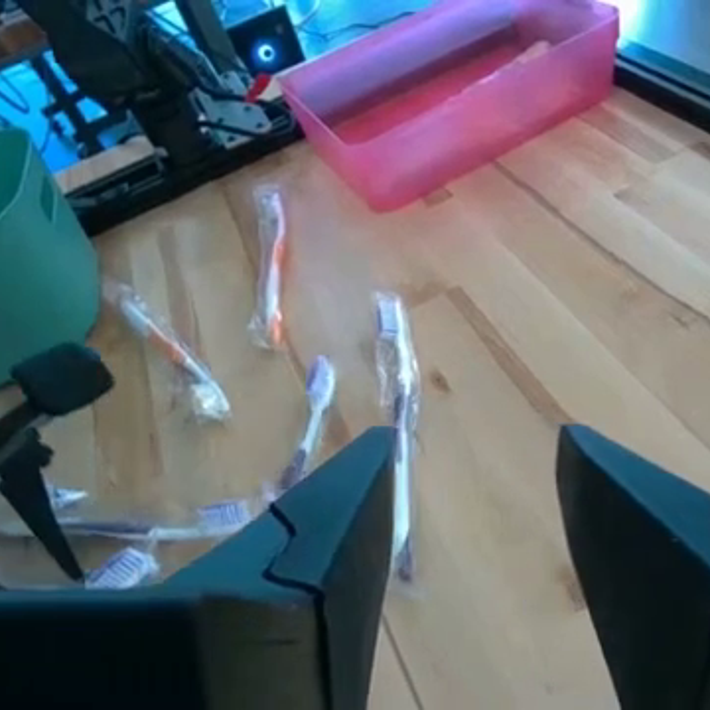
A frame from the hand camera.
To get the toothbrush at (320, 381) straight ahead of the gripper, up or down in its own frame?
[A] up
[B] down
[B] down
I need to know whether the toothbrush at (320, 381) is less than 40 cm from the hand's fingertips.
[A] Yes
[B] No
[A] Yes
